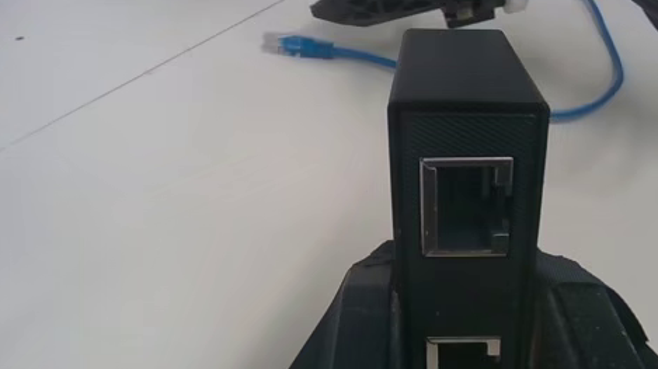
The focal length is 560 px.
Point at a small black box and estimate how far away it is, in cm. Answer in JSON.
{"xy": [466, 112], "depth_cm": 7.1}
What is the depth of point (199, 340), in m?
0.19
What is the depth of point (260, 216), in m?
0.23
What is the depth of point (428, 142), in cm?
7.3
